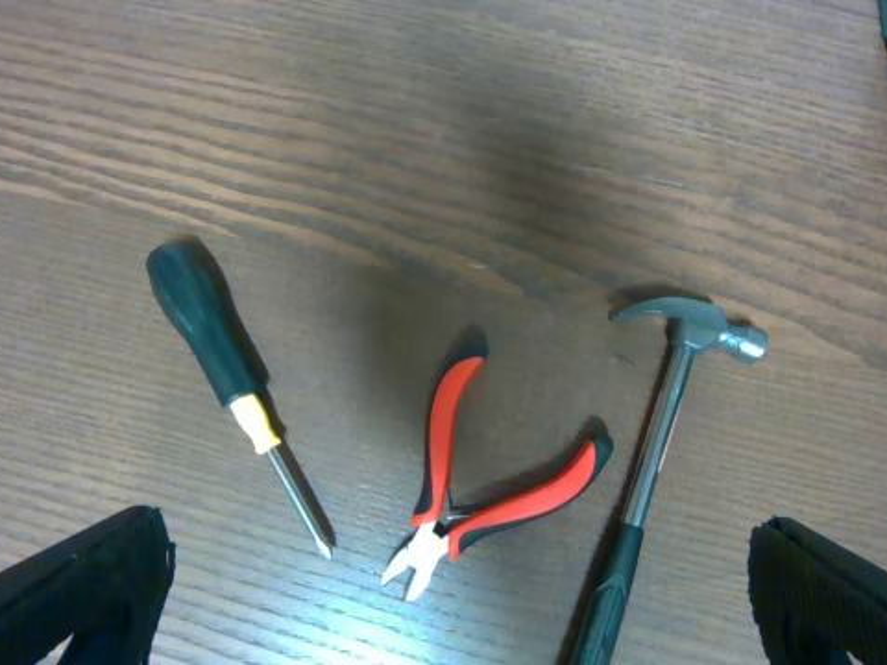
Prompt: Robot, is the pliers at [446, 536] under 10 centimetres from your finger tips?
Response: No

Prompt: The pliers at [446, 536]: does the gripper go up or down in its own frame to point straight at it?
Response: Down

